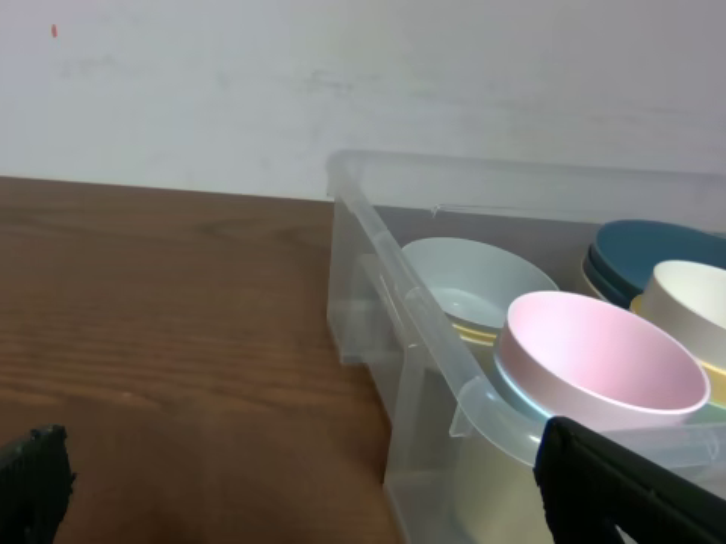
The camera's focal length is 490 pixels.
my fingertips and the container at <530, 209>, less than 0.6 m apart? Write 1 for yes and 0 for no.
1

Right or left: which way to slide the gripper toward the blue bowl at <634, 244>?
right

would 0.2 m of forward travel leave the gripper short of the blue bowl at <634, 244>
Write 1 for yes and 0 for no.
1

